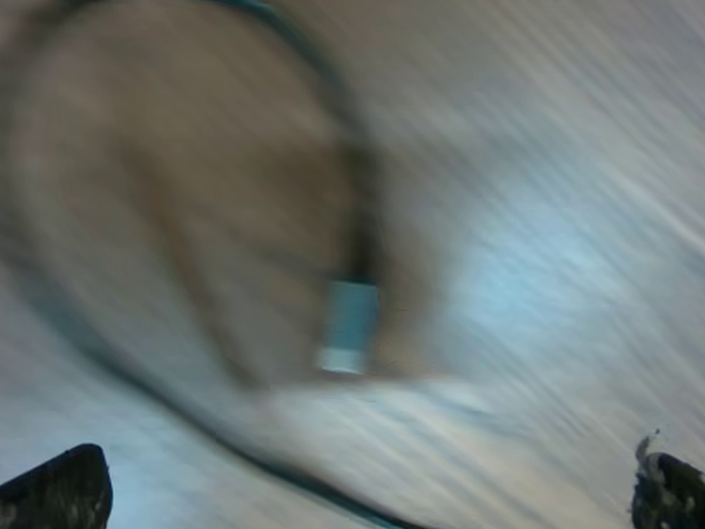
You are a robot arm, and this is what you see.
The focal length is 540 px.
**Question:** lateral delta fingertips to the connector at pixel (354, 295)
In cm, please. Tell me briefly.
**Answer:** 0.6 cm left, approximately.

**Question:** tcp to the connector at pixel (354, 295) along the approach axis, how far
In cm, please. Tell me briefly.
**Answer:** About 7.5 cm, forward only.

